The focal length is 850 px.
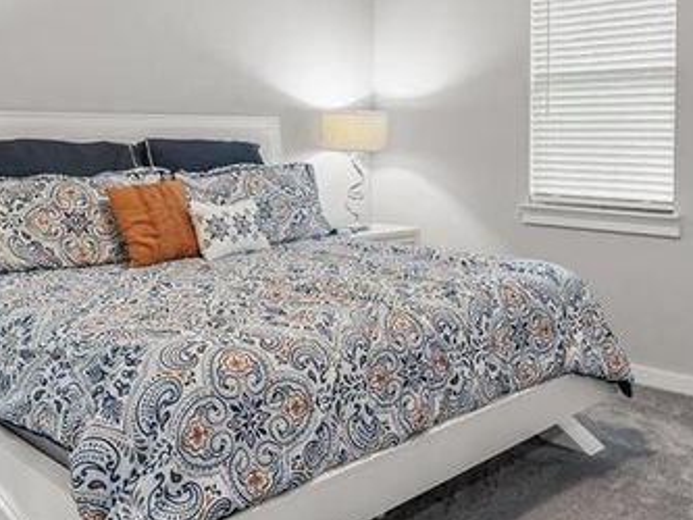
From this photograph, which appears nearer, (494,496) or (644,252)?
(494,496)

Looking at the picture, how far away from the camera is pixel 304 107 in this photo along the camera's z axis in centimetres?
478

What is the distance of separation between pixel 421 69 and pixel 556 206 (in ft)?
3.85

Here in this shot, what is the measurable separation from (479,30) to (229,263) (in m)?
2.08

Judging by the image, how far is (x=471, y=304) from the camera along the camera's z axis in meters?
2.58

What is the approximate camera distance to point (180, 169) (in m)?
3.91

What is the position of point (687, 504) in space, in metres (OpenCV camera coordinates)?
(1.09, 0.76, 2.76)

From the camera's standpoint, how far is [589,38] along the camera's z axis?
394 centimetres

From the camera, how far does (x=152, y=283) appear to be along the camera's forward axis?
2759 mm

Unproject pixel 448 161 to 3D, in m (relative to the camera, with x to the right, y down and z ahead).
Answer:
(0.58, -0.56, 4.69)

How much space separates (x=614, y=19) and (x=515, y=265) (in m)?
1.57

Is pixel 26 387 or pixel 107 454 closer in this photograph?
pixel 107 454

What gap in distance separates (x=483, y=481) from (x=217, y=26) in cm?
264

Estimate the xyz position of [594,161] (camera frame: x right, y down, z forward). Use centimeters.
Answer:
(121, -49, 403)

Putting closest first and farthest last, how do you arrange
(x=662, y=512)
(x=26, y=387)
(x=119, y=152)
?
(x=26, y=387), (x=662, y=512), (x=119, y=152)

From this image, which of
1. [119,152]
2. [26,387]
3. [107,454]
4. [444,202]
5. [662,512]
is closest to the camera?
[107,454]

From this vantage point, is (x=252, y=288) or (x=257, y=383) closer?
(x=257, y=383)

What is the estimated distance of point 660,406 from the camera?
12.0ft

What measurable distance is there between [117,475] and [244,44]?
3019mm

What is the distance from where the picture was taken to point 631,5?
3755mm

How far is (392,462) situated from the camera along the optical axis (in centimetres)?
230

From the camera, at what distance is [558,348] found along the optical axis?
111 inches

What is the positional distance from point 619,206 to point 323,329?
7.32 ft
